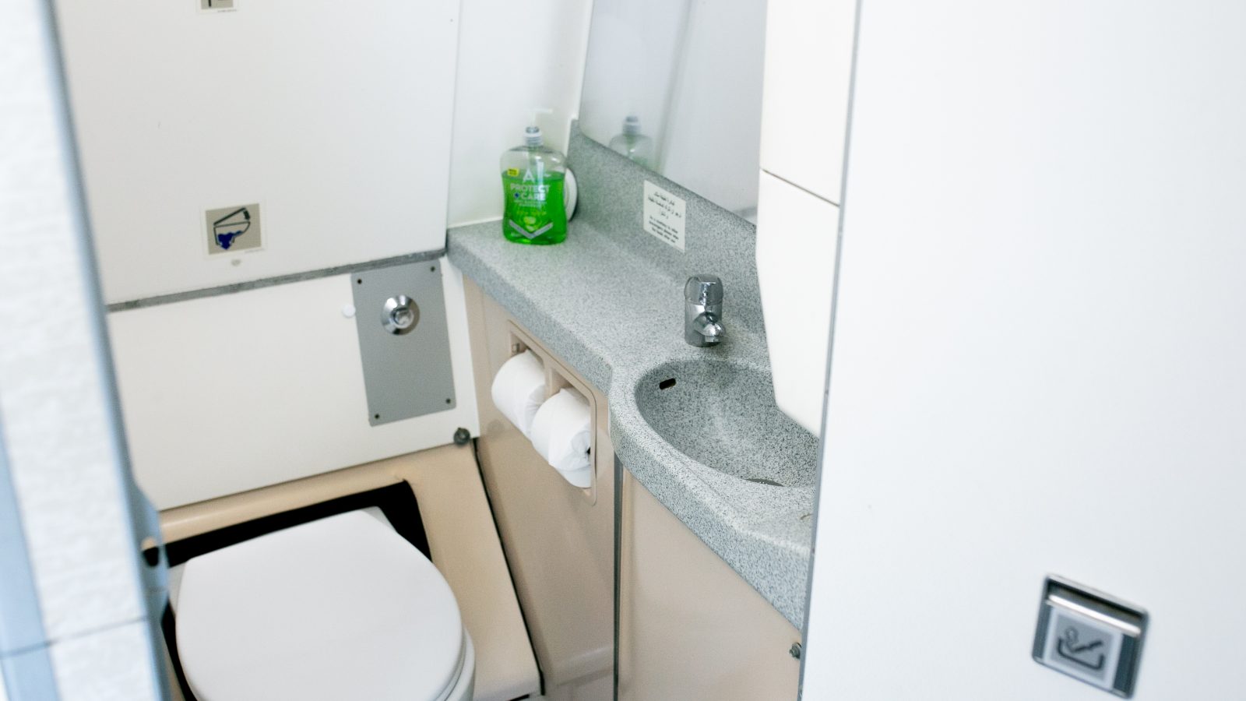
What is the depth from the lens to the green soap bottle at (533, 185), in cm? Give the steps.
Edges: (533, 126), (534, 245)
Physical span across the line of sight: about 20.1 cm
Apparent span = sqrt((534 - 533)^2 + (245 - 126)^2) = 119 px
Focal length: about 1120 px
Depth = focal length * physical span / apparent span = 1120 * 20.1 / 119 = 189.2 cm
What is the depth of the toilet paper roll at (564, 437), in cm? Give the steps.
Edges: (565, 388), (566, 476)
Physical span across the line of sight: about 12.6 cm
Apparent span = sqrt((566 - 565)^2 + (476 - 388)^2) = 88 px
Depth = focal length * physical span / apparent span = 1120 * 12.6 / 88 = 160.4 cm
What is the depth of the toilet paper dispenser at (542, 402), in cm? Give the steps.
Edges: (493, 378), (594, 480)
Physical span across the line of sight: about 21.2 cm
Apparent span = sqrt((594 - 493)^2 + (480 - 378)^2) = 144 px
Depth = focal length * physical span / apparent span = 1120 * 21.2 / 144 = 164.9 cm
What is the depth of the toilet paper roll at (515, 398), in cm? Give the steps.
Edges: (527, 349), (527, 437)
Physical span across the line of sight: about 13.9 cm
Apparent span = 437 - 349 = 88 px
Depth = focal length * physical span / apparent span = 1120 * 13.9 / 88 = 176.9 cm
